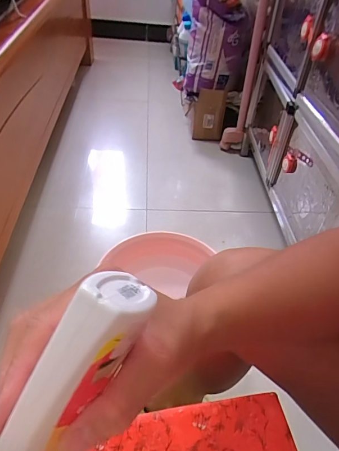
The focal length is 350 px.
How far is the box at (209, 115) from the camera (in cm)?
146.8
